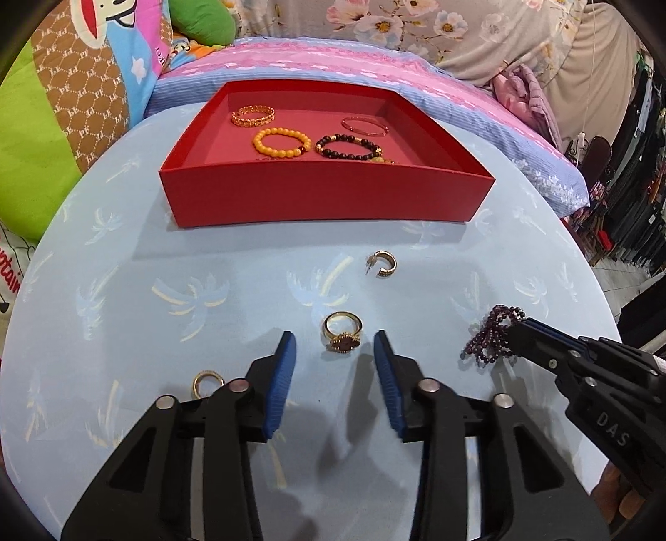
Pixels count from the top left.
Between the spot at pixel <231, 68> and the spot at pixel <470, 162>, the more distant from the lens is the spot at pixel <231, 68>.
Looking at the spot at pixel <126, 299> and the spot at pixel <326, 151>, the camera sits closer to the spot at pixel <126, 299>.
The image puts the spot at pixel <148, 124> at a depth of 26.4 centimetres.
The spot at pixel <178, 293> is at a depth of 13.1 centimetres.
By my estimate, the spot at pixel <197, 355> is 11.4 centimetres from the camera.
